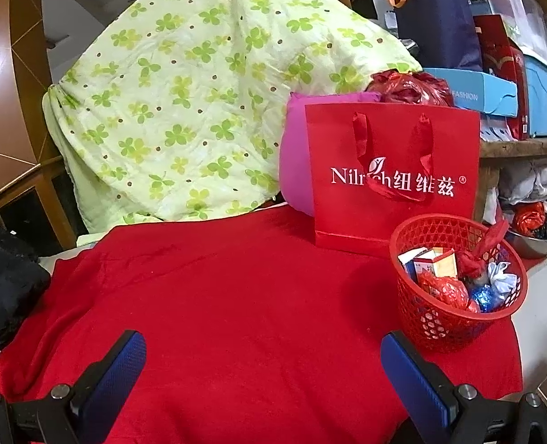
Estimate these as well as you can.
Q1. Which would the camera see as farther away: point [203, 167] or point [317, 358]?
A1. point [203, 167]

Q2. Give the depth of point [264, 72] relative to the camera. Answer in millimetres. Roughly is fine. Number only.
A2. 875

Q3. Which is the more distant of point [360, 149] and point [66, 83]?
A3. point [66, 83]

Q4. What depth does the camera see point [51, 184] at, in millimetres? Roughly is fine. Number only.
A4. 869

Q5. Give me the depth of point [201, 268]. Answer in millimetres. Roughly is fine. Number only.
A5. 679

